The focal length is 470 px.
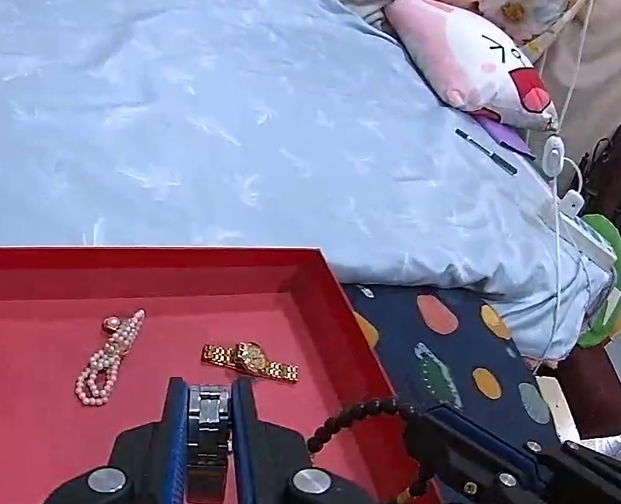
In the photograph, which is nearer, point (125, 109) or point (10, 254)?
point (10, 254)

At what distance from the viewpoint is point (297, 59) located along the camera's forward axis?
69.6 cm

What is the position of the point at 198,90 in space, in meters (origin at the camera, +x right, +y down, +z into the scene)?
(-0.116, -0.177, 0.479)

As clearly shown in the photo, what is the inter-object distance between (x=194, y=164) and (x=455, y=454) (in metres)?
0.308

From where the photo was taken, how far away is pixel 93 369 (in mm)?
248

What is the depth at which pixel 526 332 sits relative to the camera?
56.0 cm

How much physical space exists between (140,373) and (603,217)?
1.253m

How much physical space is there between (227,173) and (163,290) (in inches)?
5.17

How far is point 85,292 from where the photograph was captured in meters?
0.275

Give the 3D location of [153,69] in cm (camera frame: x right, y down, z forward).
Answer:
(-16.5, -20.4, 47.2)

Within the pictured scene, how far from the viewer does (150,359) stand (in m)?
0.277

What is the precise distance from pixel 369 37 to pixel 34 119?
0.826 m

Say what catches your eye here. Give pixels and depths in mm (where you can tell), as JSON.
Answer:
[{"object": "light blue quilt", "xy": [94, 98], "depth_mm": 386}, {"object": "gold watch", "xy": [251, 361], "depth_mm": 299}, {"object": "pink plush pillow", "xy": [476, 60], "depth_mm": 882}, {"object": "pearl bracelet", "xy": [110, 355]}, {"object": "silver metal watch", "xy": [210, 436], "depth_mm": 106}, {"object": "red tray", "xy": [131, 260], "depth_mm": 276}]

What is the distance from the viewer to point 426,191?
0.550 m

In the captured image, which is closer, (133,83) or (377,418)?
(377,418)

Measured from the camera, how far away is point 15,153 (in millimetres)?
296

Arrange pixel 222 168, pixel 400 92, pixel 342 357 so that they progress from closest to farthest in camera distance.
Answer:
pixel 342 357
pixel 222 168
pixel 400 92

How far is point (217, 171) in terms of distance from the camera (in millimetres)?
389
